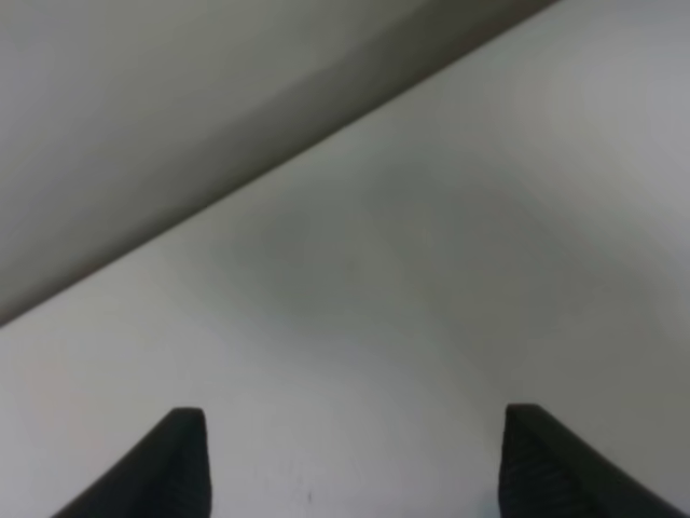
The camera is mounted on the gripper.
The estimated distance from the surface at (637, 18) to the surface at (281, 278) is 14.4 cm.
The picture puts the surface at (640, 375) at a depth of 19.0 cm.
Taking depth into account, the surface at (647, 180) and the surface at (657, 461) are 8.1 cm apart.
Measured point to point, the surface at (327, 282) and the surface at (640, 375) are 10.1 cm apart.
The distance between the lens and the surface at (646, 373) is 18.9 cm.
